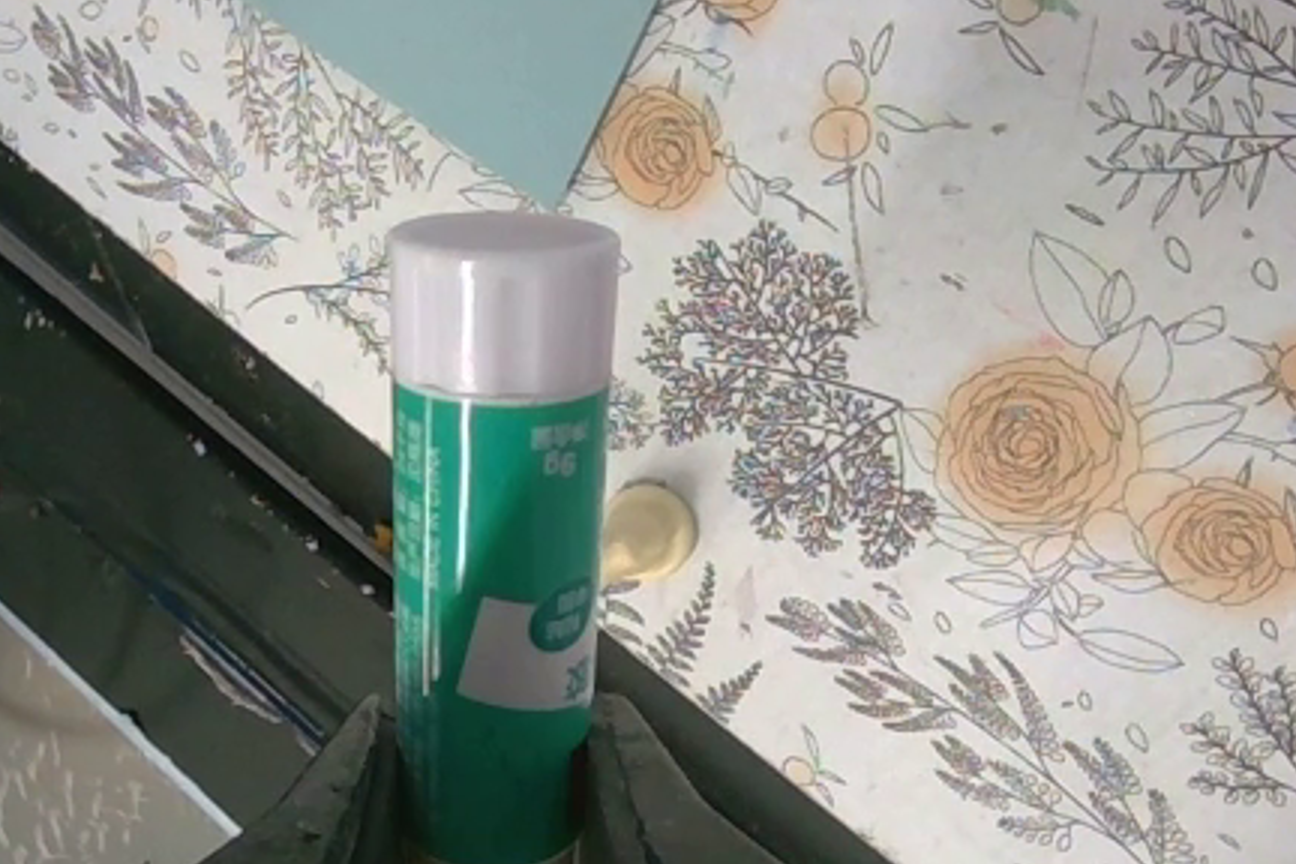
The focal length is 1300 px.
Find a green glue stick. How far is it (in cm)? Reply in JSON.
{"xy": [502, 421], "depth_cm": 10.8}
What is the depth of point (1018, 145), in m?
0.257
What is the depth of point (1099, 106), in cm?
24.7
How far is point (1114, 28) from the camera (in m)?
0.242
